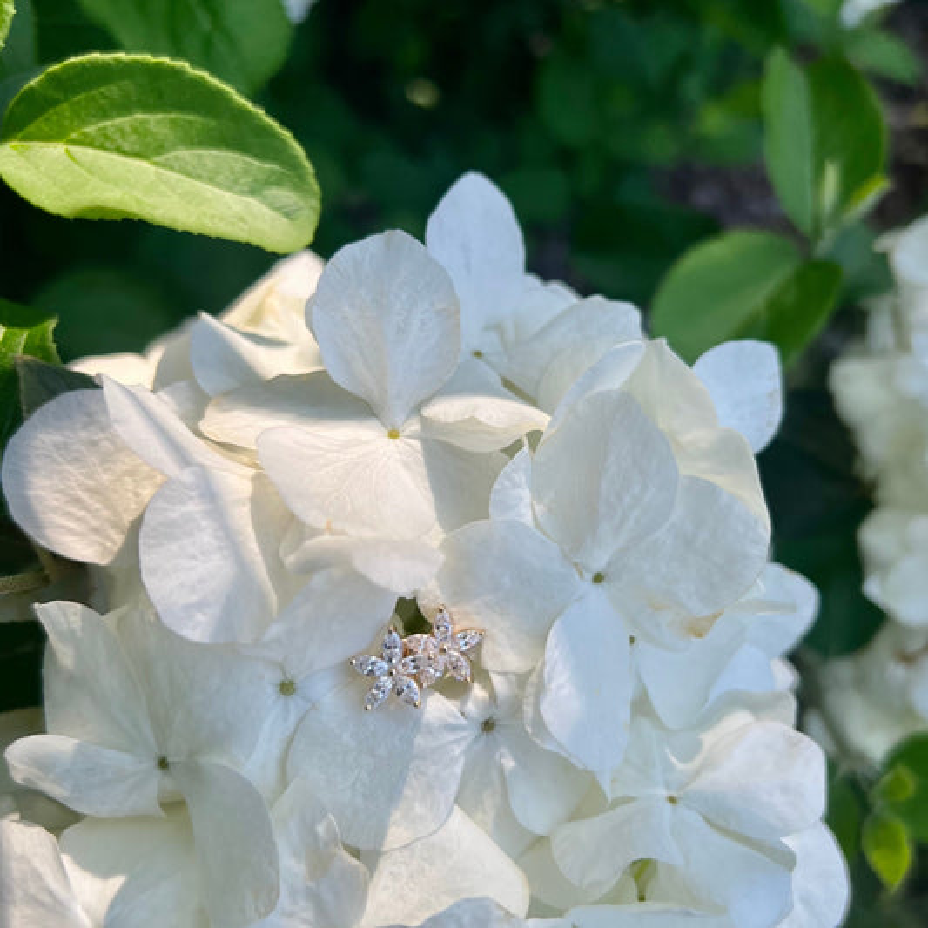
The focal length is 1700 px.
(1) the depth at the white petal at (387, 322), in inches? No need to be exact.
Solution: 9 in
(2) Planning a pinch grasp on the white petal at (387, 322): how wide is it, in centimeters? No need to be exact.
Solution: 2 cm
